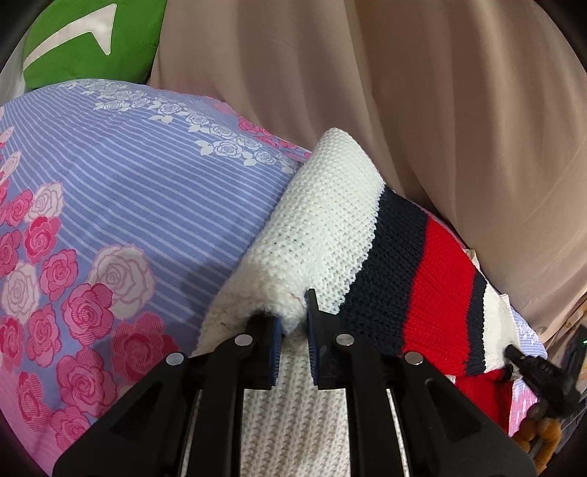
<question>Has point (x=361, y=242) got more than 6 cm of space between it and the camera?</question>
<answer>Yes</answer>
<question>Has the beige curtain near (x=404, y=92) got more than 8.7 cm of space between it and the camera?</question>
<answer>Yes</answer>
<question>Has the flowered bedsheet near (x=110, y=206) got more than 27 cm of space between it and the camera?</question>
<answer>No</answer>
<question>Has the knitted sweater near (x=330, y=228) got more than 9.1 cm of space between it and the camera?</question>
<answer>Yes</answer>
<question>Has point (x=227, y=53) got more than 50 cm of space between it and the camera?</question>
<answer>No</answer>
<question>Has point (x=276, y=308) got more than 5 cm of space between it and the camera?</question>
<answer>Yes</answer>
